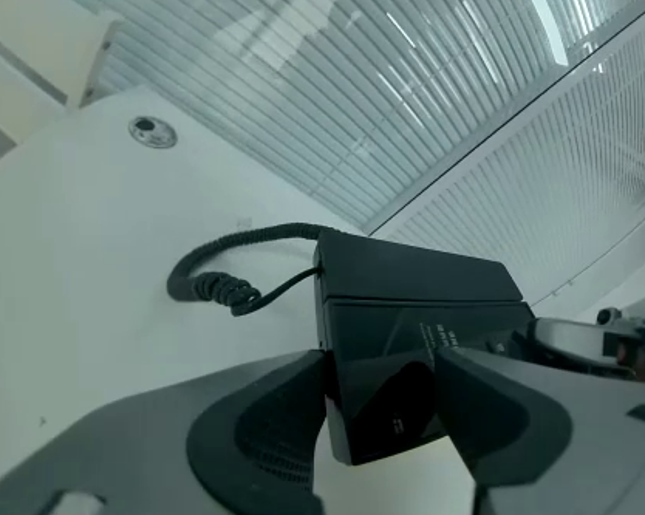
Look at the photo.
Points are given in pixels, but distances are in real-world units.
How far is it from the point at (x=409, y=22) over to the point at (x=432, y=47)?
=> Best guess: 57 mm.
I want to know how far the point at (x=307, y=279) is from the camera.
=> The point at (x=307, y=279) sits about 309 mm away.
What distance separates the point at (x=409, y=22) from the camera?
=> Its depth is about 241 mm.
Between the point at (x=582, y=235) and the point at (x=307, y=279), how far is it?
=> 1066 mm or so.
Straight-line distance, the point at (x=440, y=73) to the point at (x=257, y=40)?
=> I get 303 mm.
